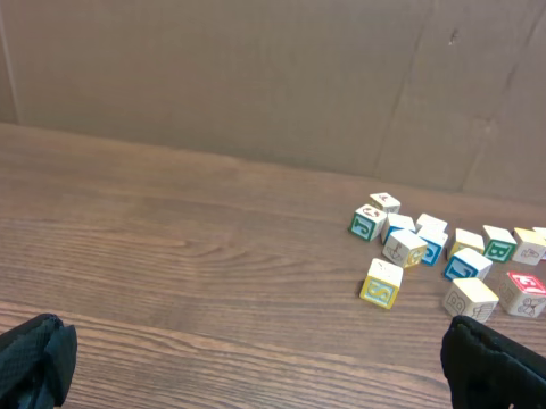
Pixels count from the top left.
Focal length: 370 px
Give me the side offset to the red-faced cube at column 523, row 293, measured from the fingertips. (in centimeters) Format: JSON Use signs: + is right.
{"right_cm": 26.7}
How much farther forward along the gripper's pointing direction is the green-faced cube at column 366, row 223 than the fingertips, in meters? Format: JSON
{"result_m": 0.313}
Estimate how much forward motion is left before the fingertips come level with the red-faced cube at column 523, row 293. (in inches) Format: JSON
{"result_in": 8.2}
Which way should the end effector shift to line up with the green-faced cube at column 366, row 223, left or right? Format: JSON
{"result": "right"}
